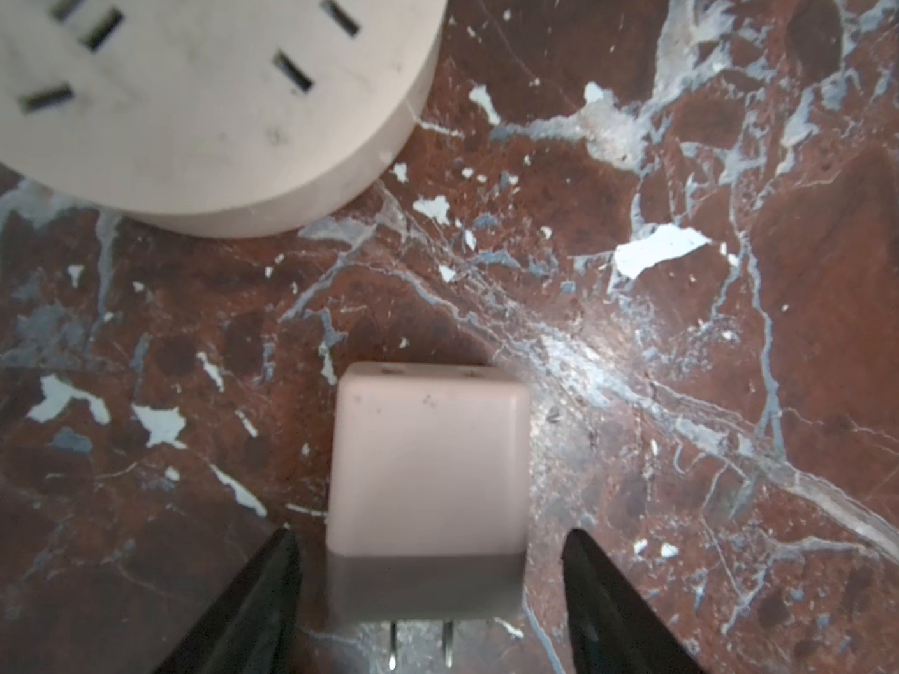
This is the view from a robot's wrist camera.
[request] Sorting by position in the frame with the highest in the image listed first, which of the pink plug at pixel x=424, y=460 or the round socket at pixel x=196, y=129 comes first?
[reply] The round socket.
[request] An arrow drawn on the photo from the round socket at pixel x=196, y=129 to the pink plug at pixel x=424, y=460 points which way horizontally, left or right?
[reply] Right.
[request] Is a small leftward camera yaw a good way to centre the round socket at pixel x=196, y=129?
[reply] Yes.
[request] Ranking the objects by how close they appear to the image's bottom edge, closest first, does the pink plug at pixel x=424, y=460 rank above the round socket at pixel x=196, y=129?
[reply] Yes.
